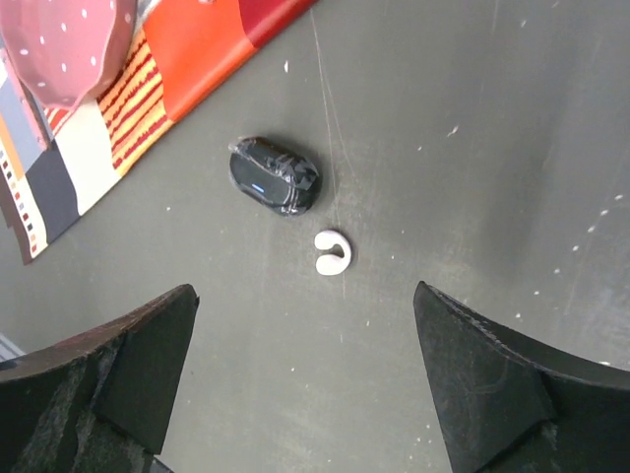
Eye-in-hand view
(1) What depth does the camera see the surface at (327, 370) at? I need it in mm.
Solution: 273 mm
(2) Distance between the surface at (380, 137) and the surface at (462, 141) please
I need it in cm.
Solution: 4.5 cm
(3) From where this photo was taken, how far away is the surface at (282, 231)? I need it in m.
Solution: 0.270 m
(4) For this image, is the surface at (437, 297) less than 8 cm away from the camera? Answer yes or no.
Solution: no
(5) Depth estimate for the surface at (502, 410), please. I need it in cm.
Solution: 8.1 cm
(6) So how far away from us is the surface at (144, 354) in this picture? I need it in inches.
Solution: 3.9 in
